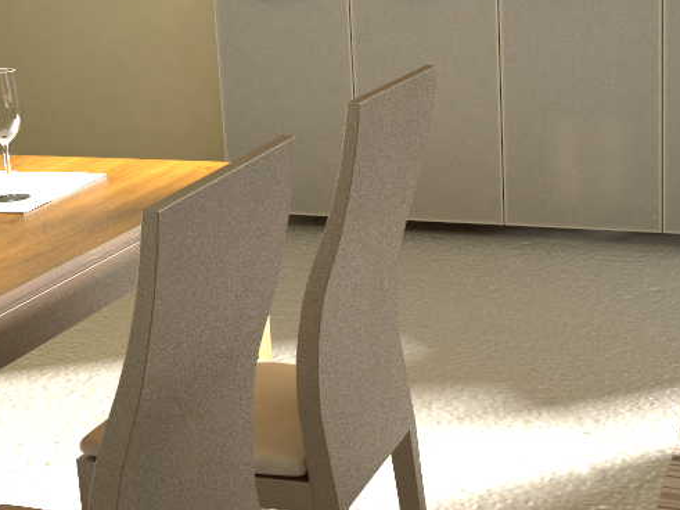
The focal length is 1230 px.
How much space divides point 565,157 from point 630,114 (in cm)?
29

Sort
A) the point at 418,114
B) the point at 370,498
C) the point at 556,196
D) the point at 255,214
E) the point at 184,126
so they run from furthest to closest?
1. the point at 184,126
2. the point at 556,196
3. the point at 370,498
4. the point at 418,114
5. the point at 255,214

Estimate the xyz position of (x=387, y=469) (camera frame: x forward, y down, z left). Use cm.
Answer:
(287, 49, -11)

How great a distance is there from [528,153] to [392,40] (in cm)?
66

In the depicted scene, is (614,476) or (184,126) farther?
(184,126)

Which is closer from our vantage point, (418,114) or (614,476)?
(418,114)

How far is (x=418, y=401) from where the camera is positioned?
3.23 m

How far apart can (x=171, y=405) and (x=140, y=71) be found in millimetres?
4285

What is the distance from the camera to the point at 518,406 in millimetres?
3166

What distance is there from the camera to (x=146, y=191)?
2.22 m

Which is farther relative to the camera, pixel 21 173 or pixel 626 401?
pixel 626 401

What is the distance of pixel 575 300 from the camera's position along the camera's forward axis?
3925mm

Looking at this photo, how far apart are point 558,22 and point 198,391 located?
3.25 m

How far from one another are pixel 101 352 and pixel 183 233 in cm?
258

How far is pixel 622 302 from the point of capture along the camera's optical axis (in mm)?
3876

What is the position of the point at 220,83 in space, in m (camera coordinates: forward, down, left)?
(4.90, -0.69, 0.48)

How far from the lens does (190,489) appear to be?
1431mm

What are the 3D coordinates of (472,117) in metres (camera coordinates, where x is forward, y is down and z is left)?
(4.55, -0.51, -0.50)

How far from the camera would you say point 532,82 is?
443cm

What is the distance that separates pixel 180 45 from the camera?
5.31m

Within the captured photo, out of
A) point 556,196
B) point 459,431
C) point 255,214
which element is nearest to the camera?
point 255,214

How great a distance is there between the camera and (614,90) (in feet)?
14.2

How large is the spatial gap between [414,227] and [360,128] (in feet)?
10.4
